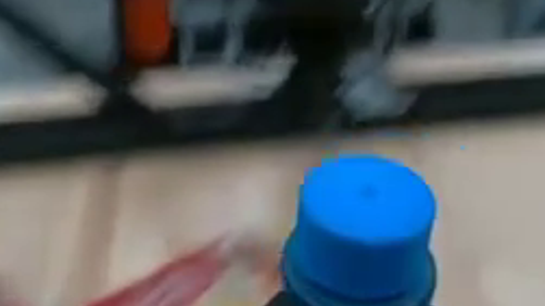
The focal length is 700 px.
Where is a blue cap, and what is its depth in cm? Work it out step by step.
Pixel: (361, 237)
Endpoints: (287, 242), (431, 246)
Size in pixels = sqrt((431 - 287)^2 + (246 - 242)^2) = 144 px
Physical size ≈ 1.8 cm
Distance = focal length * physical size / size in pixels = 700 * 1.8 / 144 = 8.8 cm
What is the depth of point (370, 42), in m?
0.596
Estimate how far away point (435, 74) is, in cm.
69.4
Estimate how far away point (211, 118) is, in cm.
62.1
